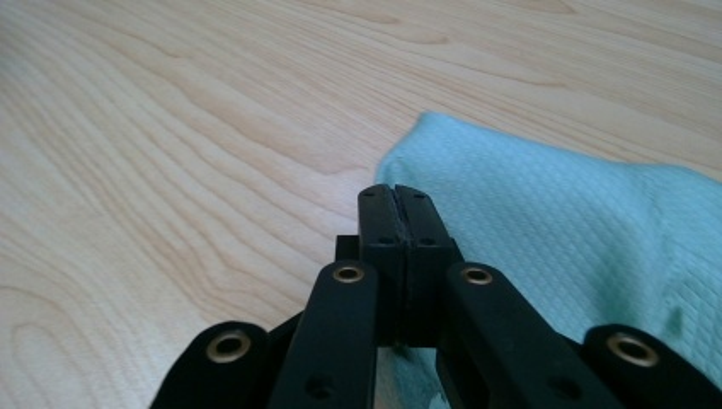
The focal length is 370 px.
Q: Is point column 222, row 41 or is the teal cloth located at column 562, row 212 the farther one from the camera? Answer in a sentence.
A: Point column 222, row 41 is more distant.
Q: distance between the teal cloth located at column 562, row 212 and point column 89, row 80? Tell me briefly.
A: 0.242 meters
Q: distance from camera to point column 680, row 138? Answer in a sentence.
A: It's roughly 0.157 meters from the lens.
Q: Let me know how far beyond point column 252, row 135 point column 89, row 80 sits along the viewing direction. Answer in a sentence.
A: Depth difference is 0.031 meters.
